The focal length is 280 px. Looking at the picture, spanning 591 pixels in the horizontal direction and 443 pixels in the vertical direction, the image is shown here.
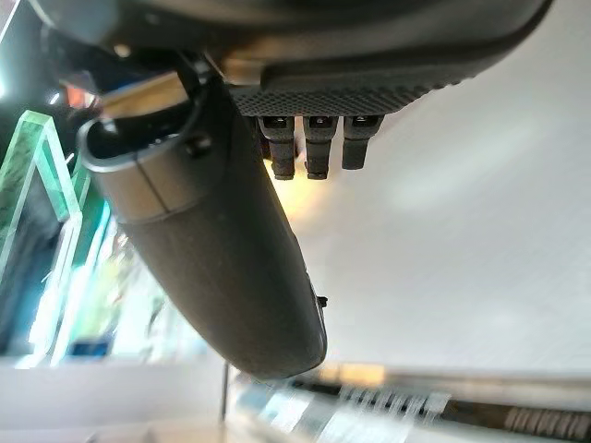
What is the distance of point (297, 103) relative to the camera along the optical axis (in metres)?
0.075

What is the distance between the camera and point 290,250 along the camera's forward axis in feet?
0.273

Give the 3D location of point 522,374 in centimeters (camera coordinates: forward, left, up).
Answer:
(25.9, -21.1, -13.3)

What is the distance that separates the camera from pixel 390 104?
74 mm

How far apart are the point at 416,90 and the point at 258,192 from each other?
45 mm

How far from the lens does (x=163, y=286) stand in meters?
0.070

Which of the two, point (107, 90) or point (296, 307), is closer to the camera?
point (107, 90)

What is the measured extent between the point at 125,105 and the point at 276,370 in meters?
0.094

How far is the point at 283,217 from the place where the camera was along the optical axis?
8.3 centimetres

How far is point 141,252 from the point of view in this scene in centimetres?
6.0

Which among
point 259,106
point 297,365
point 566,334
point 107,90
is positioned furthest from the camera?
point 566,334

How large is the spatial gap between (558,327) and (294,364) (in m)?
0.293

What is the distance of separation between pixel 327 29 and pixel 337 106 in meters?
0.029

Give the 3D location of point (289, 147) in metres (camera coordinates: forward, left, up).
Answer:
(0.138, 0.003, 0.041)

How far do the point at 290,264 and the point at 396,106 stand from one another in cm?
5.3

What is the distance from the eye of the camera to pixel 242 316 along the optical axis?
77 millimetres

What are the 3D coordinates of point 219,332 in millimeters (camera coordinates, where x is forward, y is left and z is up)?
(82, 22, -30)

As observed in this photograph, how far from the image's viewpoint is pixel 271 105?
7.6cm

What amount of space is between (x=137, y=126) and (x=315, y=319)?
8.3 cm

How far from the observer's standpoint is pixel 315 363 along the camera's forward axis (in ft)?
0.378

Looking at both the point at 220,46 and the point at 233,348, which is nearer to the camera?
the point at 220,46

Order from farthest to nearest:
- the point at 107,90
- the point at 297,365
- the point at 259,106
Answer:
the point at 297,365, the point at 259,106, the point at 107,90

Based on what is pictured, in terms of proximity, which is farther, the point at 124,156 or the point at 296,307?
the point at 296,307
